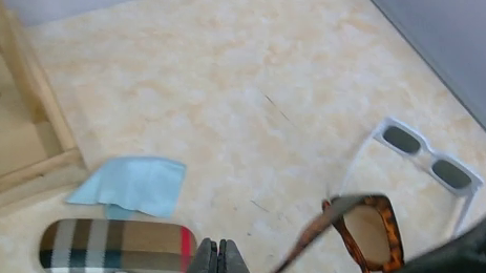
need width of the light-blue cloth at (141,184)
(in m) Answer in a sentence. A gripper closing on the light-blue cloth at (141,184) needs an opening of about 0.066 meters.
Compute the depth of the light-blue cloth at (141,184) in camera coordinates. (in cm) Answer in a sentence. From the viewpoint of this photo, the light-blue cloth at (141,184) is 47.4 centimeters away.
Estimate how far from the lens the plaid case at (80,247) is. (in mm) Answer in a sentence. The camera is separated from the plaid case at (80,247) by 403 millimeters.
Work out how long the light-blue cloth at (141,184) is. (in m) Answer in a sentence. The longest visible dimension of the light-blue cloth at (141,184) is 0.114 meters.
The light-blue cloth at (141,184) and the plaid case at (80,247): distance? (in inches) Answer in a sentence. The light-blue cloth at (141,184) and the plaid case at (80,247) are 4.2 inches apart.
